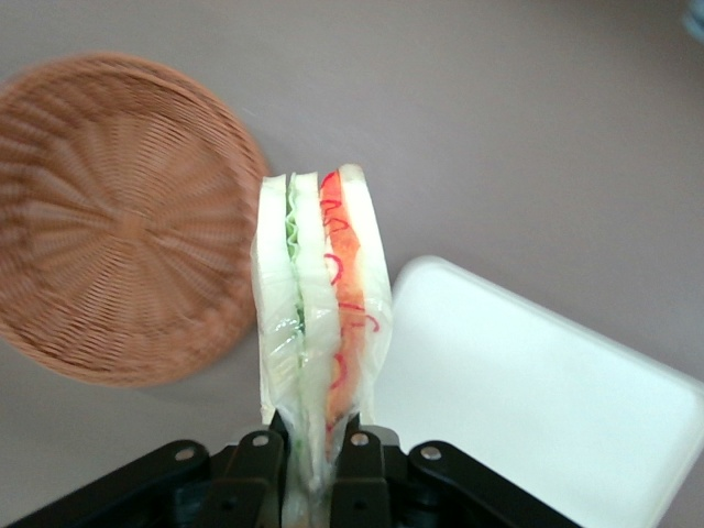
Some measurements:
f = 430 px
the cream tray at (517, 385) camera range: 45.8 cm.
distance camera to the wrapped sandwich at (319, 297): 16.1 cm.
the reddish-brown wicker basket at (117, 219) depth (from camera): 41.6 cm.
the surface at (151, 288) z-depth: 42.4 cm.
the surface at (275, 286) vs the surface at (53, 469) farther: The surface at (53, 469).
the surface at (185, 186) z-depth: 41.4 cm.
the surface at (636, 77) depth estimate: 43.0 cm.
